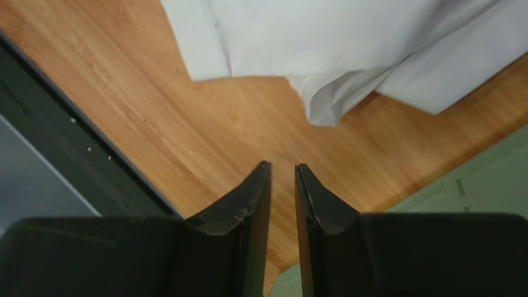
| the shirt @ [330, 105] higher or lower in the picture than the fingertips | higher |
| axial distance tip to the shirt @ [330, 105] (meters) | 0.057 |
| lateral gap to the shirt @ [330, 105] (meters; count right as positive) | 0.032 |
